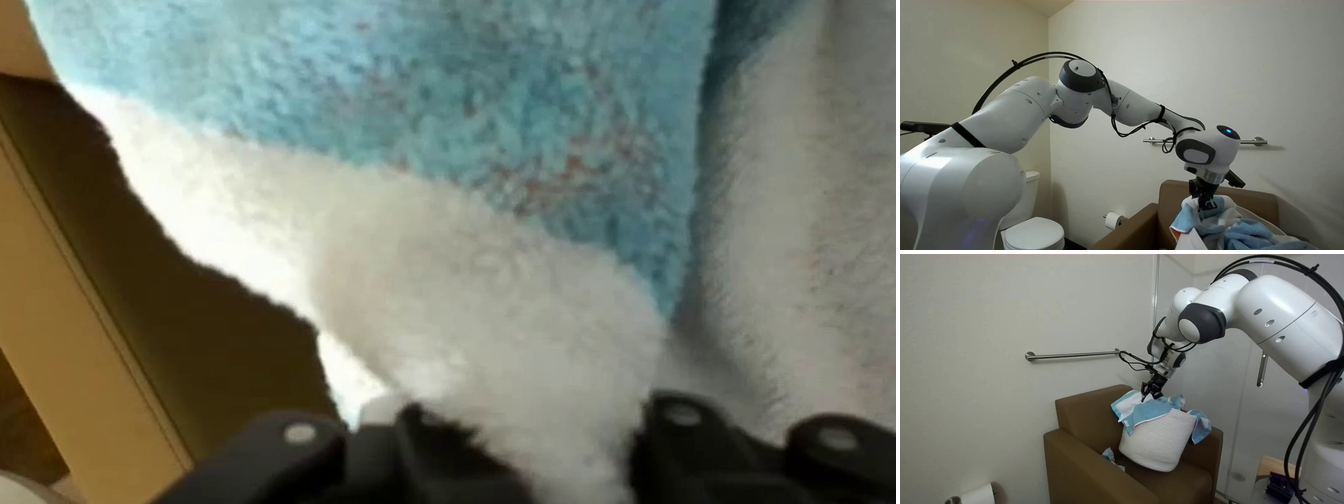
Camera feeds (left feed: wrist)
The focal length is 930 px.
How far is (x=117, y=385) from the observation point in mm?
479

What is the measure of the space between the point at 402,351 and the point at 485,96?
37 millimetres

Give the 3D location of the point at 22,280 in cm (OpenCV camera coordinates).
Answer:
(-23.8, 1.5, 49.7)

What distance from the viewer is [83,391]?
0.493 meters

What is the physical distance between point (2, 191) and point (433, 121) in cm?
43.0

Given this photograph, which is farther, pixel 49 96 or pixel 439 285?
pixel 49 96

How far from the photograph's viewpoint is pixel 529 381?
0.411ft

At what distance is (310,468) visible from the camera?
113mm

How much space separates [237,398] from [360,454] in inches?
15.81

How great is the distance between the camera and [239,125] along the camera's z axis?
0.434ft

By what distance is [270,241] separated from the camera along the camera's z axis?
0.133 meters

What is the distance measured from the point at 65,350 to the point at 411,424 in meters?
0.422

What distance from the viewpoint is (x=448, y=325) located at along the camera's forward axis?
12.7 centimetres

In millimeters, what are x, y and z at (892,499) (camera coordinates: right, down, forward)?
(54, 30, 118)

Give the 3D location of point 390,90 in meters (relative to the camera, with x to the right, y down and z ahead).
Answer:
(-0.008, -0.022, 0.128)

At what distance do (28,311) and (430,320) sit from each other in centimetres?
44.0

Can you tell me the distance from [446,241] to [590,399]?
0.096 ft

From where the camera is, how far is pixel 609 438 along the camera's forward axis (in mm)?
128

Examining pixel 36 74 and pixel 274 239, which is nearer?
pixel 274 239

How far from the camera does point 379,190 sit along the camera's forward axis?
13.1 cm

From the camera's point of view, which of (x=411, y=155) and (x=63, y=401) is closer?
(x=411, y=155)
